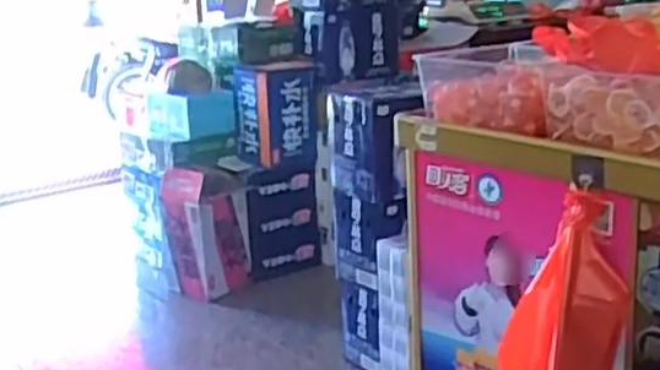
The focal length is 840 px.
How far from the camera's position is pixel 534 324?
59.61 inches

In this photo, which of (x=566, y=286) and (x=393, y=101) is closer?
(x=566, y=286)

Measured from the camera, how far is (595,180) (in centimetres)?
147.6

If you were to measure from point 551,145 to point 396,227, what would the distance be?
2.229 feet

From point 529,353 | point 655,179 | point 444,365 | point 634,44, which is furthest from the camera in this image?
point 444,365

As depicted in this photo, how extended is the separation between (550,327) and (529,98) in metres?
0.467

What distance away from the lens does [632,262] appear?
151.4cm

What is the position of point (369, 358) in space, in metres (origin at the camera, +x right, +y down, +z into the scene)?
(0.110, 0.477, 2.317)

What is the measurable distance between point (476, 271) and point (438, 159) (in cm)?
26.0

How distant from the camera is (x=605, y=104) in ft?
5.118

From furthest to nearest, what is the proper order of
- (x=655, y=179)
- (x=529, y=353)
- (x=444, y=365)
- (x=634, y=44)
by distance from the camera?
(x=444, y=365) > (x=634, y=44) > (x=529, y=353) > (x=655, y=179)

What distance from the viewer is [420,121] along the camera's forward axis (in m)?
1.860

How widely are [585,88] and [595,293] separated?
1.242 ft

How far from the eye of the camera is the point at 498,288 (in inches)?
69.59

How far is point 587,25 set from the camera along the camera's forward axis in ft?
5.431

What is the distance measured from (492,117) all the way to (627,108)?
1.052 ft

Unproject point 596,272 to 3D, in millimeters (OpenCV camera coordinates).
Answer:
(479, 157, 1504)

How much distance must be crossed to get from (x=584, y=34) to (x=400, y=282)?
0.756m

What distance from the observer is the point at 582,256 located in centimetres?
150.4

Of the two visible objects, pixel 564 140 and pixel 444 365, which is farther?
pixel 444 365

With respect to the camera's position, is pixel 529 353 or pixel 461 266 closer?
pixel 529 353

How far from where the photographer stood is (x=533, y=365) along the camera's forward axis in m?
1.534

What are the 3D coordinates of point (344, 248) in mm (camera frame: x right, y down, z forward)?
(39, 170, 2274)
